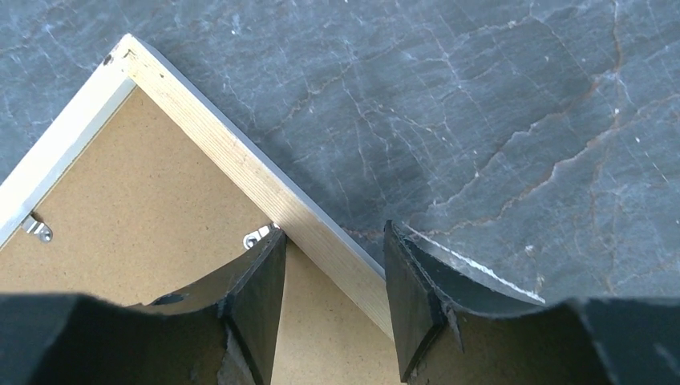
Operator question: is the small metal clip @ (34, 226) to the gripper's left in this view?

yep

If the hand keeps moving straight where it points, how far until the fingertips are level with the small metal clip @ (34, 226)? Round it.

2 cm

